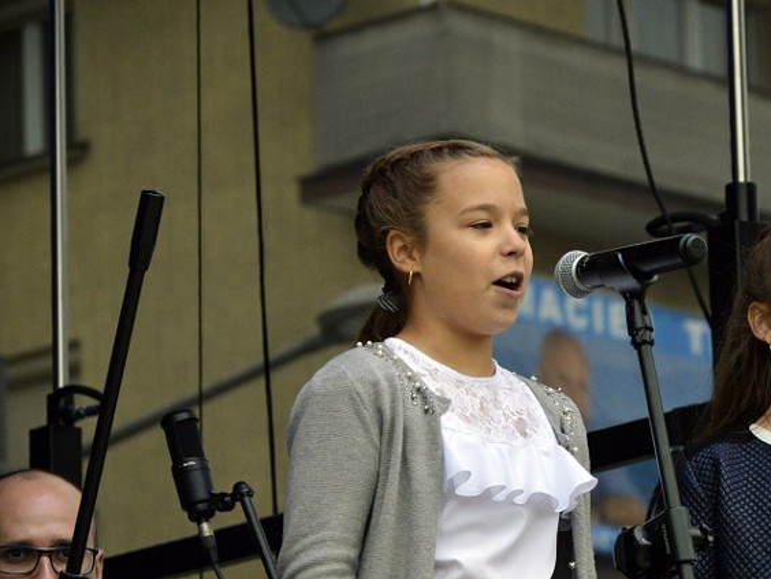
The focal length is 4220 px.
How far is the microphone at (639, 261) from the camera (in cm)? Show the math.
Edge pixels: (554, 278), (706, 255)
Real size parallel to the image plane ≈ 21.2 cm
Apparent size = √((706 − 554)² + (278 − 255)²) = 154 px
Depth = focal length × real size / apparent size = 4220 × 21.2 / 154 = 580.9 cm
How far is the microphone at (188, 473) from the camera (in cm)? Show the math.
Edge pixels: (176, 410), (202, 523)
Real size parallel to the image plane ≈ 21.2 cm
Apparent size = √((202 − 176)² + (523 − 410)²) = 116 px
Depth = focal length × real size / apparent size = 4220 × 21.2 / 116 = 771.2 cm
